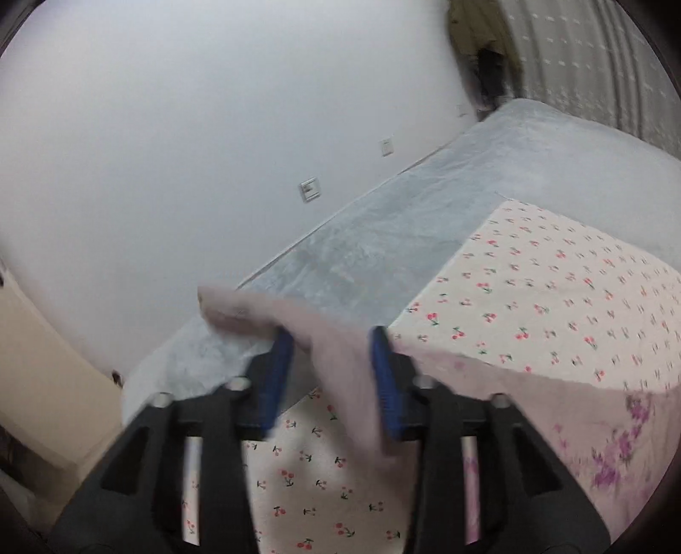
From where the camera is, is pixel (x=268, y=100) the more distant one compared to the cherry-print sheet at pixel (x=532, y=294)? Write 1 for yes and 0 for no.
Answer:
1
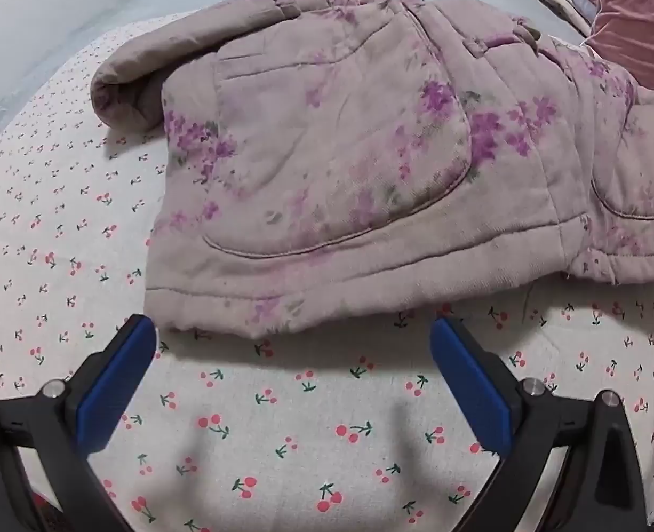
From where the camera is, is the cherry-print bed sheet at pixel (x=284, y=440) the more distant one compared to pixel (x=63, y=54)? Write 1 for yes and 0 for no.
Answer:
0
